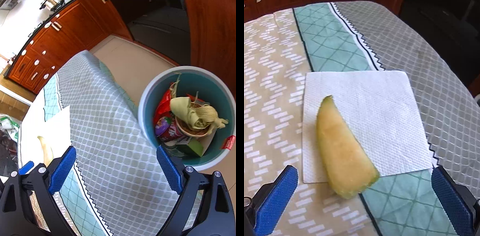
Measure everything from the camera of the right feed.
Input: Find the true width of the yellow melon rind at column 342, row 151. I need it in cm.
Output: 3.8 centimeters
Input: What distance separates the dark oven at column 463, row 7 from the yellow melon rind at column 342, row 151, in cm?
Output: 73.8 centimeters
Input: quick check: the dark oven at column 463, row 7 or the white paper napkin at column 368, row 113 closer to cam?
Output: the white paper napkin
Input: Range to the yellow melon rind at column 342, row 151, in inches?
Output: 5.8 inches
